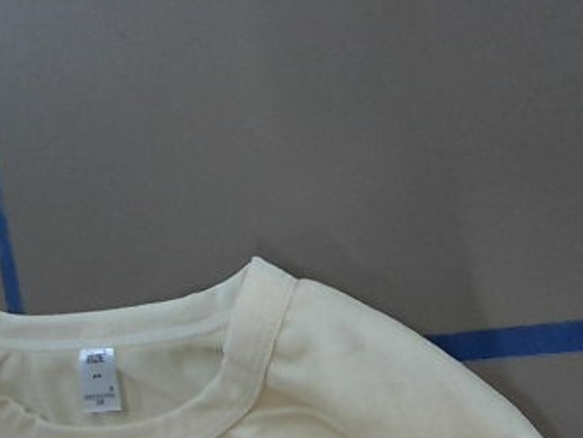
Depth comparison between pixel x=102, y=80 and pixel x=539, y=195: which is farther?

Pixel x=102, y=80

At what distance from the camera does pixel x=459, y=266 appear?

26.2 centimetres

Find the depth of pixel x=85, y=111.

34.5 centimetres

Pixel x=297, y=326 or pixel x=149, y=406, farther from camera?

Pixel x=149, y=406

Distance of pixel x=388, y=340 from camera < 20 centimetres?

No

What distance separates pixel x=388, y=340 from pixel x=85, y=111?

16.6 centimetres

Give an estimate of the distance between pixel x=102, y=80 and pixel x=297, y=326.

13.7 centimetres

